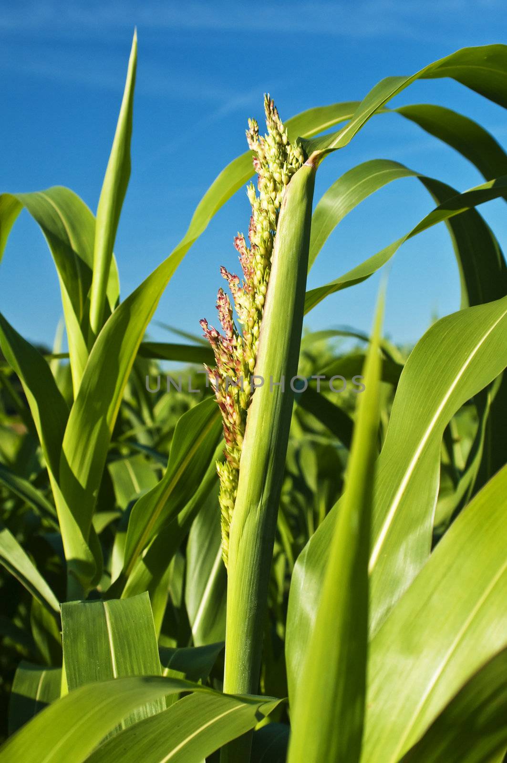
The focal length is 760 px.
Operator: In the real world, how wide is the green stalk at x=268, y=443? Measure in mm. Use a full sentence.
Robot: Width-wise, the green stalk at x=268, y=443 comes in at 20 millimeters.
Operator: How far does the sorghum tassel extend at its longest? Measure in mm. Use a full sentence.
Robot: Physically, the sorghum tassel is about 232 millimeters in length.
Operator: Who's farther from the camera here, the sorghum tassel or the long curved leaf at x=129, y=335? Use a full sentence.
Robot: As for the sorghum tassel and the long curved leaf at x=129, y=335, the farther away is the long curved leaf.
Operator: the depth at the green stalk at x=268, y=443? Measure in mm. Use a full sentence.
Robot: The z-distance from the camera to the green stalk at x=268, y=443 is 368 millimeters.
